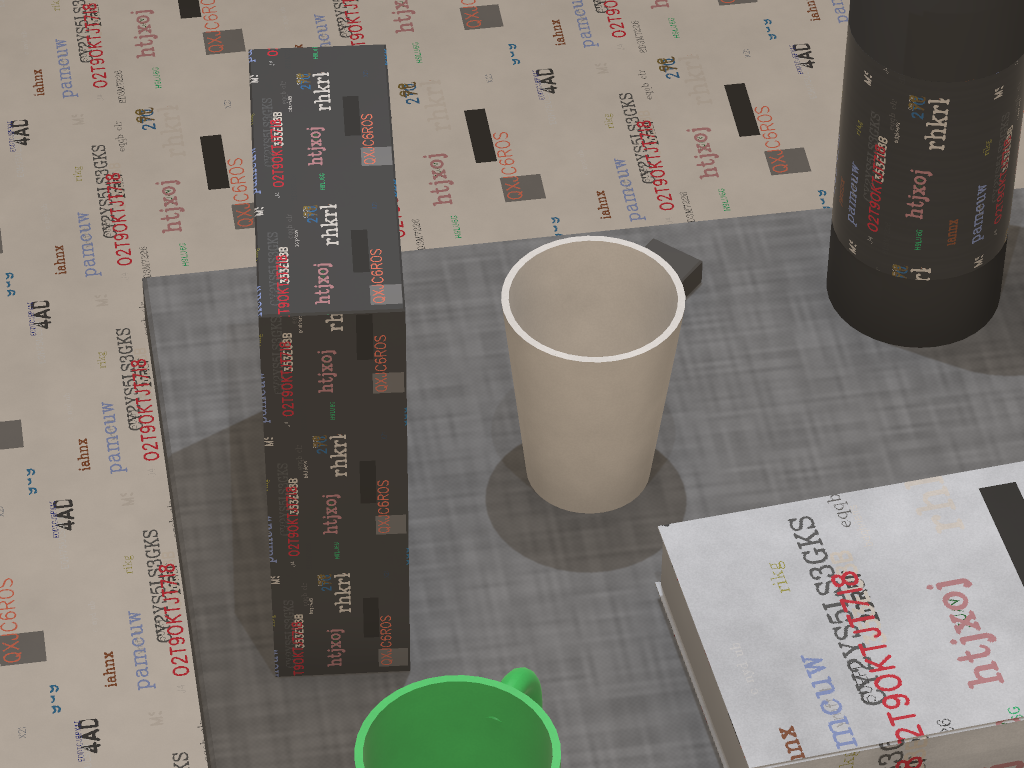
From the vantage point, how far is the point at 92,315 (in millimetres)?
2722

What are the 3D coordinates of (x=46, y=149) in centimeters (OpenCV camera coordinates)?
(-31.8, -16.0, 283.8)

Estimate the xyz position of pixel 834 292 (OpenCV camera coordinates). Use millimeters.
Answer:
(140, -40, 1802)

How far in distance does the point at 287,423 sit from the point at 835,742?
0.243 meters

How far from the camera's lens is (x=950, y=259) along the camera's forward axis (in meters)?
1.756

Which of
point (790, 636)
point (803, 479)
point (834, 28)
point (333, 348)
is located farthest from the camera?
point (834, 28)

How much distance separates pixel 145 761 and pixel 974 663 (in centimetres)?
93.2

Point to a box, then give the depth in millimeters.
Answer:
(331,358), 1531 millimeters

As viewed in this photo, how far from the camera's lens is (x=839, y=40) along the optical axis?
2.928m

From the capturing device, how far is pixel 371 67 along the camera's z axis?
161.3 centimetres

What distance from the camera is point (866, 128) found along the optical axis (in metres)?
1.721

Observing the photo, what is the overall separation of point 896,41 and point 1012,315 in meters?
0.178

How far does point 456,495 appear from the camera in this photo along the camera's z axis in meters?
1.725

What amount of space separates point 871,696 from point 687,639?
0.293 ft

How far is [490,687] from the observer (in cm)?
150.9

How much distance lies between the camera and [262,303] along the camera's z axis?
151.8cm

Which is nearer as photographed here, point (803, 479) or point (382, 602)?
point (382, 602)

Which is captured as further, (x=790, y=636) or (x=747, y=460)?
(x=747, y=460)
